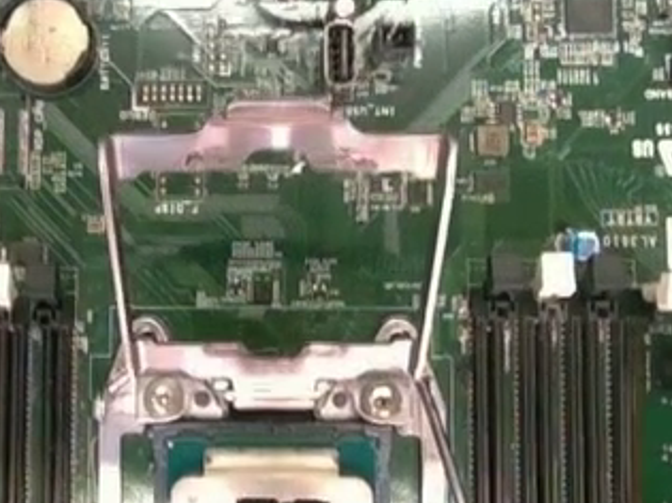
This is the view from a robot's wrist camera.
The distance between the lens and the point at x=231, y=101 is 18.5 cm.
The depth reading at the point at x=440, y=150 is 19.0 cm.
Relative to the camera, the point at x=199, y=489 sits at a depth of 17.7 cm.
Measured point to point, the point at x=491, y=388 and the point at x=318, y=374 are 3.8 cm apart.
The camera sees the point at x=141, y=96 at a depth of 18.6 cm.
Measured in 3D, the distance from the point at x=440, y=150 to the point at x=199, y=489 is 8.9 cm.
